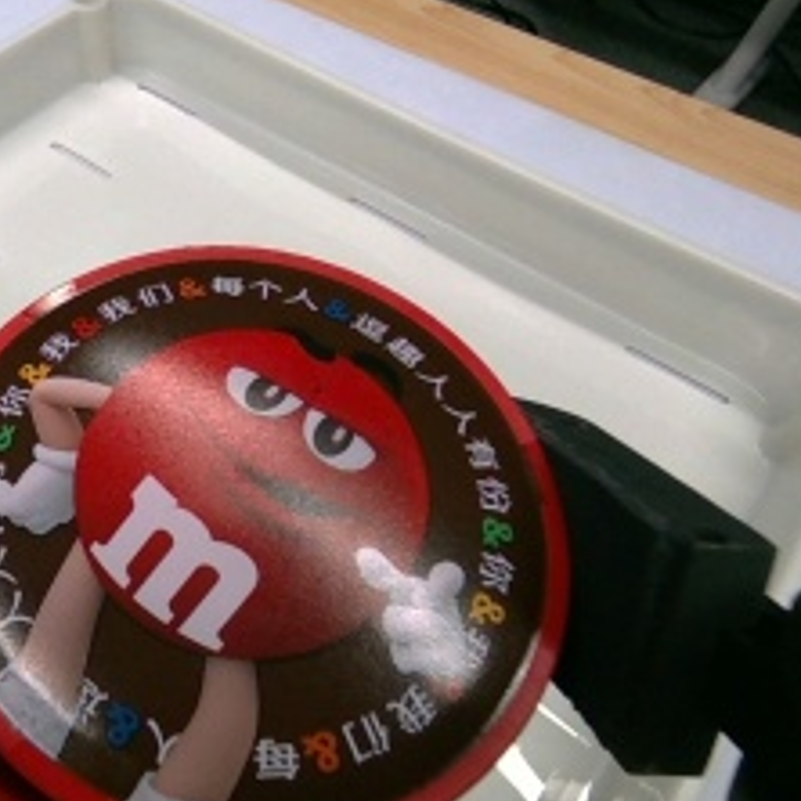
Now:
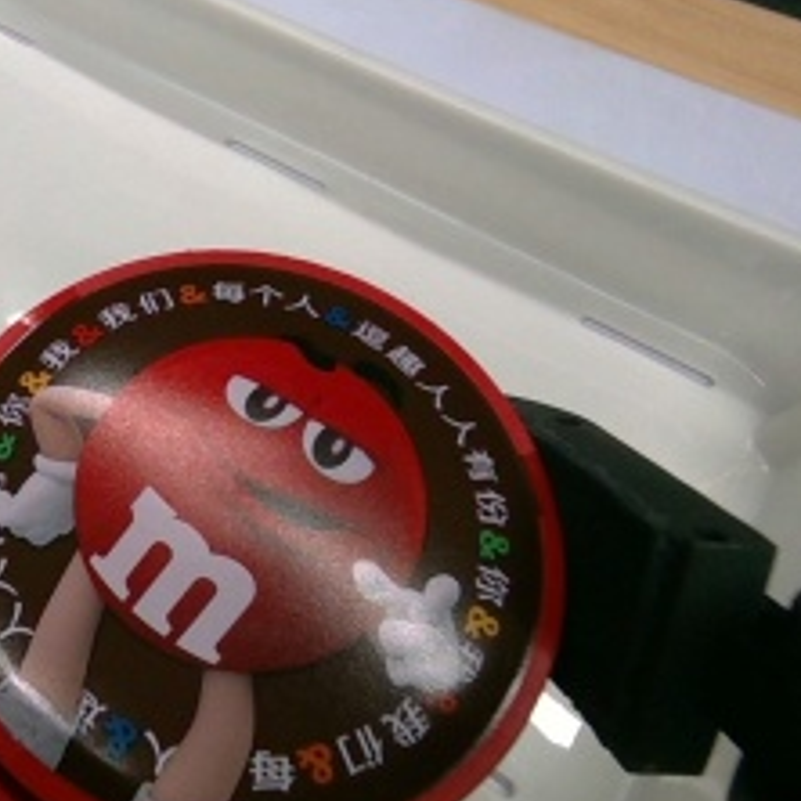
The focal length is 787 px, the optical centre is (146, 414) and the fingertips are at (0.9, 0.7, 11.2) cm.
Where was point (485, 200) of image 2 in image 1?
[553, 255]
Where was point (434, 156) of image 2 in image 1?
[516, 219]
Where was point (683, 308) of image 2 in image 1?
[705, 343]
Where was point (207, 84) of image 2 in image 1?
[335, 155]
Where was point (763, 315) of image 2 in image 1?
[763, 347]
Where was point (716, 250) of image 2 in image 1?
[729, 296]
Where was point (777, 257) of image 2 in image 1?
[775, 302]
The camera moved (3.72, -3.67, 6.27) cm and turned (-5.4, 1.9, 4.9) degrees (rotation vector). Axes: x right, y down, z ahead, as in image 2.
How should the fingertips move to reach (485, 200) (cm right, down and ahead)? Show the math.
Match in image 1: (553, 255)
Lens distortion: small
Without the rotation = (553, 255) rotated by (5.4, -1.9, -4.9) degrees = (512, 146)
Shift in y = 146 - 200 = -54 px
Pixels from centre = 146 - 414 = -268 px
Depth = (focal length * move down - pixels from centre * move ahead) / shift = (787 * (-3.67) - (-268) * 6.27) / (-54) = (-2888.29 - (-1680.36)) / (-54) = -1207.93 / (-54) = 22.4 cm
Right of the camera = (x - centre x) * depth / focal length = (485 - 146) * 22.4 / 787 = 9.6 cm
Down from the camera = (y - centre y) * depth / focal length = (200 - 414) * 22.4 / 787 = -6.1 cm
Offset = (right, down, depth) - fingertips = (9.6, -6.1, 22.4) - (0.9, 0.7, 11.2) = (8.7, -6.8, 11.2) cm
Between the fingers? no
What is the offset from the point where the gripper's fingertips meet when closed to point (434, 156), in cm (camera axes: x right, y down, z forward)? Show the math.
Match in image 1: (516, 219)
Lens distortion: small
Without the rotation = (516, 219) rotated by (5.4, -1.9, -4.9) degrees = (474, 111)
Shift in y = 111 - 156 = -45 px
Pixels from centre = 111 - 414 = -303 px
Depth = (focal length * move down - pixels from centre * move ahead) / shift = (787 * (-3.67) - (-303) * 6.27) / (-45) = (-2888.29 - (-1899.81)) / (-45) = -988.48 / (-45) = 22.0 cm
Right of the camera = (x - centre x) * depth / focal length = (434 - 146) * 22.0 / 787 = 8.1 cm
Down from the camera = (y - centre y) * depth / focal length = (156 - 414) * 22.0 / 787 = -7.2 cm
Offset = (right, down, depth) - fingertips = (8.1, -7.2, 22.0) - (0.9, 0.7, 11.2) = (7.2, -7.9, 10.8) cm
Between the fingers? no
